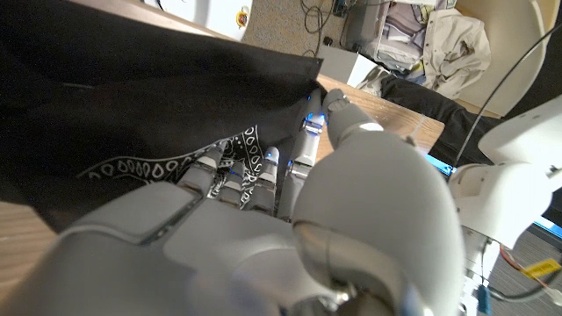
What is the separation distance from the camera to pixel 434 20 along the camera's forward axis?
838 millimetres

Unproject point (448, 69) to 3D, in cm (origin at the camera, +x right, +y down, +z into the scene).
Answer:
(73.3, -39.4, 87.5)

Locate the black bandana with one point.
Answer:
(132,104)

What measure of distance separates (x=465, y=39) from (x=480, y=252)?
0.968m

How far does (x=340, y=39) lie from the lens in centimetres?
102.6

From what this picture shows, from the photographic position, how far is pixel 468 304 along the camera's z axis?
226mm

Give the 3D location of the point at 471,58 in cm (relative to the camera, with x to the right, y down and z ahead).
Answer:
(78.8, -41.5, 82.1)

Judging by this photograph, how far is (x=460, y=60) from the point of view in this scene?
33.14 inches

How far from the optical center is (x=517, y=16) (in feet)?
2.625

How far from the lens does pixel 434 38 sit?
85.2 centimetres

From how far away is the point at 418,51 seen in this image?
88.9 cm

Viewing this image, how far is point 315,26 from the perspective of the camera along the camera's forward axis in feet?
3.070
